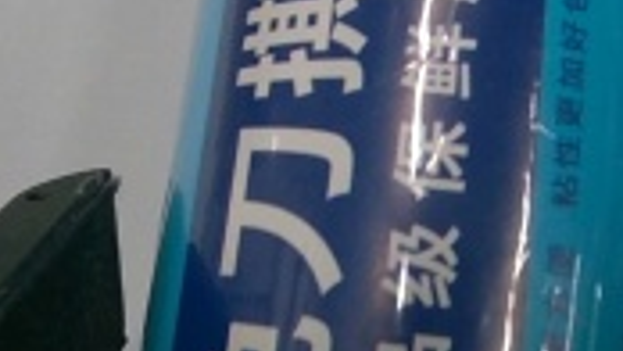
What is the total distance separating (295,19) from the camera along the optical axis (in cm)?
7.2

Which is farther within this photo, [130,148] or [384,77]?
[130,148]

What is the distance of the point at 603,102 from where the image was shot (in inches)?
2.70

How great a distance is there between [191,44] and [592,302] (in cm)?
8.6

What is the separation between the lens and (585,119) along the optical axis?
68 millimetres

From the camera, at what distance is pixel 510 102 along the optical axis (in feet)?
0.220

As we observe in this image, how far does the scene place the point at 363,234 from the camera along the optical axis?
6.6cm

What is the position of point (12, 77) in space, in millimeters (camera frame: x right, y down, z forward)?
(-51, -17, 135)

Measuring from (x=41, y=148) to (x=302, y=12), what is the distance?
7.5 centimetres

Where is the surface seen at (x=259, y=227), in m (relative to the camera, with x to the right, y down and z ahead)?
(-0.005, 0.005, 0.069)

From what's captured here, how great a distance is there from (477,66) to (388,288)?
0.068ft

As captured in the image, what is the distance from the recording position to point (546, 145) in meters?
0.067

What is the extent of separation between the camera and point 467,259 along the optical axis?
0.064 meters

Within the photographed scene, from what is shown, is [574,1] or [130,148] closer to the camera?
[574,1]

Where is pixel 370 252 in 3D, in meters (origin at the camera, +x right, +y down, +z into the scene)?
(0.005, 0.006, 0.065)

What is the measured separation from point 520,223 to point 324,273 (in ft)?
0.056

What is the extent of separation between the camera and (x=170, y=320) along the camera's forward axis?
2.72 inches

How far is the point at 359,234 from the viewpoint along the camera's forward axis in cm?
6.6

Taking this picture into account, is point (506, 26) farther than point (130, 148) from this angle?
No
